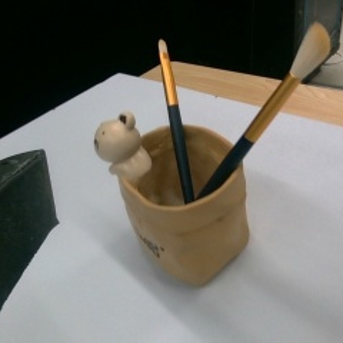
1. From the camera's point of view, is the fluffy brush at (273,100) more than 0.33 m away?
a) Yes
b) No
b) No
2. From the camera's point of view, is the thin brush at (173,116) more than 0.35 m away?
a) No
b) Yes
a) No
3. From the camera's point of view, is point (252,283) more than 0.09 m away?
a) Yes
b) No
a) Yes
